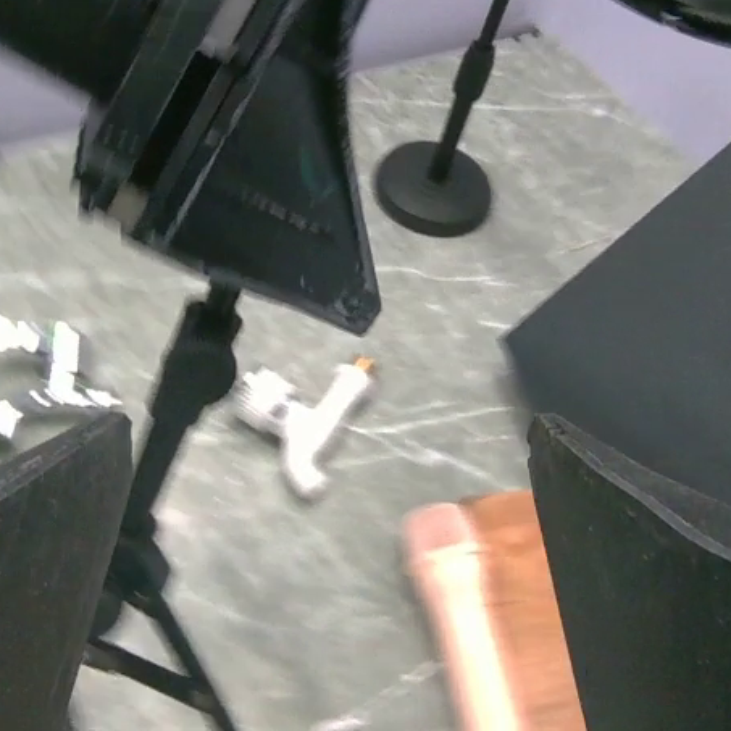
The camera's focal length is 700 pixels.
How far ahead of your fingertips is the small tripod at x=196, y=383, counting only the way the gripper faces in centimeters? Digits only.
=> 4.1
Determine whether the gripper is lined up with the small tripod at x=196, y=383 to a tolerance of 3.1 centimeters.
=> no
